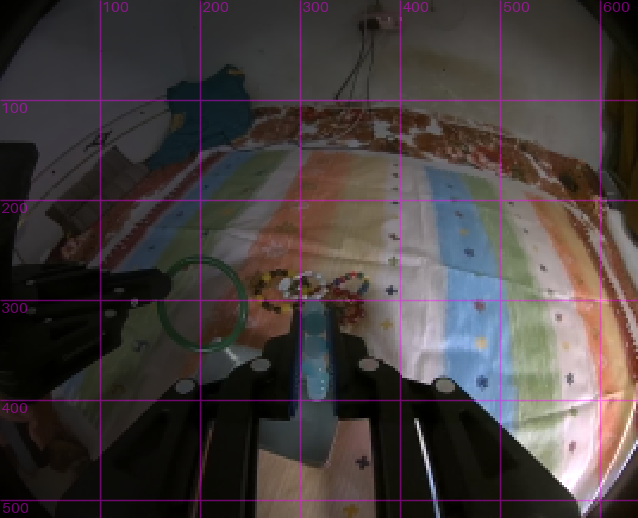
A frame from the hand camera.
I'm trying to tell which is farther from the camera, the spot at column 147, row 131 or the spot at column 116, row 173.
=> the spot at column 147, row 131
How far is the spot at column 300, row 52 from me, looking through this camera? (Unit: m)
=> 0.734 m
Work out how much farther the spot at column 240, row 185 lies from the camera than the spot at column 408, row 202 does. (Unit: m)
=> 0.074 m
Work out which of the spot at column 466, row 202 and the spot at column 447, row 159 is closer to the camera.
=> the spot at column 466, row 202
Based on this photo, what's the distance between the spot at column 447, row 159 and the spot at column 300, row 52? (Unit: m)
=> 0.724 m
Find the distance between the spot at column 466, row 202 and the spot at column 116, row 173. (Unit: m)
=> 1.072 m
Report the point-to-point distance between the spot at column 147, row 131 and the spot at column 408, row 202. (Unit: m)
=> 1.086 m
